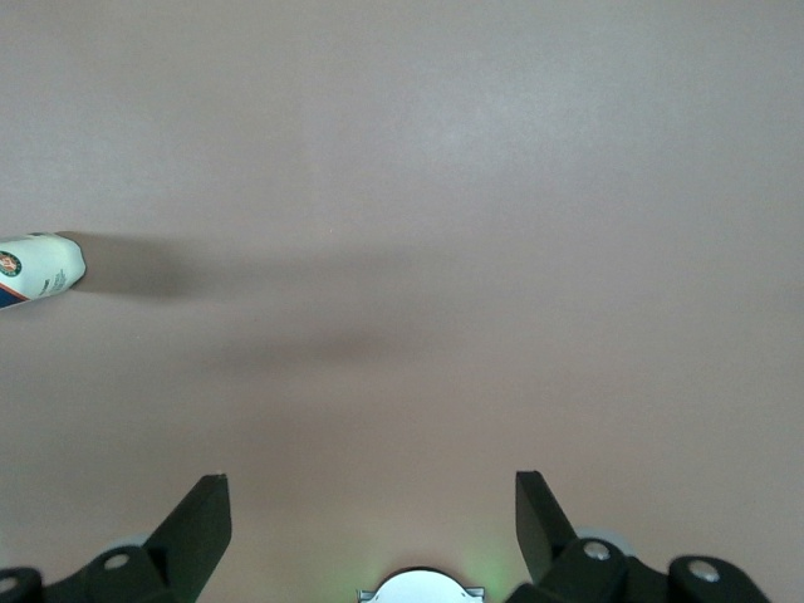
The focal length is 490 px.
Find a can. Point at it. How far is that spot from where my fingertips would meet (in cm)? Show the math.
Where the fingertips would meet: pixel (373, 480), depth ≈ 16.4 cm
Can: pixel (43, 264), depth ≈ 52.9 cm
Forward = object depth − fingertip depth = 52.9 − 16.4 = 36.5 cm
Right of the fingertips ≈ -38.7 cm
Down from the fingertips ≈ -10.3 cm
Distance = √(forward² + right² + down²) = √(36.5² + (-38.7)² + (-10.3)²) = 54.2 cm
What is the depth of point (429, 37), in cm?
52.5
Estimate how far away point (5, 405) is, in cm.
65.9
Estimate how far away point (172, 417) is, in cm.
65.7
